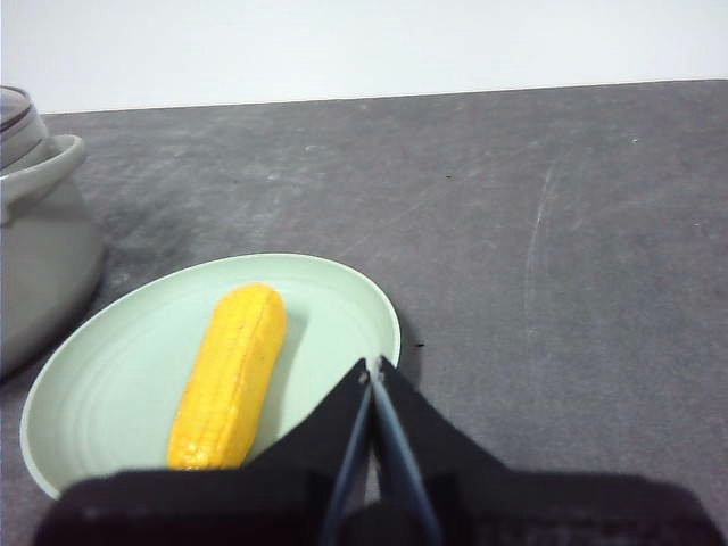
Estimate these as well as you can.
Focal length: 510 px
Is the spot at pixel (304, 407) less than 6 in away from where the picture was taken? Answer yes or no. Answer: no
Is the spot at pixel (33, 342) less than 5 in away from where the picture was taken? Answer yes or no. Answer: no
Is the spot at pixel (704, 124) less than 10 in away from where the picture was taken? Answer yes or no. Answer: no
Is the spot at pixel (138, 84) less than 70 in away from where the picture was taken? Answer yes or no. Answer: yes
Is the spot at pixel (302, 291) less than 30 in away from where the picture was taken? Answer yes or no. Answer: yes
